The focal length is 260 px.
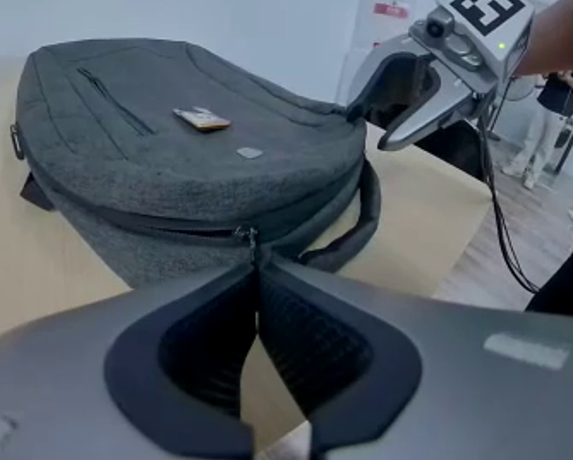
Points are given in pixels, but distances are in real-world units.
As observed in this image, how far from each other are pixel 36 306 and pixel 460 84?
352 millimetres

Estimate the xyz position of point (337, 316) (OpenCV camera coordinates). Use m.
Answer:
(0.014, 0.025, 0.078)

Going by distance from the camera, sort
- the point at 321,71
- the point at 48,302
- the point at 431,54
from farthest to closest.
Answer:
the point at 321,71 → the point at 431,54 → the point at 48,302

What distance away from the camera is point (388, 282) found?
197mm

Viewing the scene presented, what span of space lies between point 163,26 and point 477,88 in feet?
3.08

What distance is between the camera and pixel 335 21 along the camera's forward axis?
3.414ft

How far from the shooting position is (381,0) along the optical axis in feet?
3.19

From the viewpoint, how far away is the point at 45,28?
410 mm

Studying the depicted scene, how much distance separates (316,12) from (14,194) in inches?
52.63

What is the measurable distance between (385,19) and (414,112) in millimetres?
1347

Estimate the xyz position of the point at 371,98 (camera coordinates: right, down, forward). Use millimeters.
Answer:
(87, -122, 226)

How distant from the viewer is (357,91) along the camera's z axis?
22.4cm

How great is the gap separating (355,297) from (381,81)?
224 millimetres

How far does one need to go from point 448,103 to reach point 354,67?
1.34 metres

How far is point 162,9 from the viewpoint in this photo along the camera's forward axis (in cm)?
58.7

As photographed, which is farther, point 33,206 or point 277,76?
point 277,76

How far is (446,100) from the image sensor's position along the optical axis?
7.66 inches

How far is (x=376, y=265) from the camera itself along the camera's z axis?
208 millimetres

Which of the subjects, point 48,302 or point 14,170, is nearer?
point 48,302

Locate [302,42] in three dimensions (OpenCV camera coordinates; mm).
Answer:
(104, -880, 1020)

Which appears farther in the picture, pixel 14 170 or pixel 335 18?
pixel 335 18

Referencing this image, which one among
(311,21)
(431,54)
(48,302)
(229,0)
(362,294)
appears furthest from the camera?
(311,21)

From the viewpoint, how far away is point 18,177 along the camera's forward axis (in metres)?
0.16
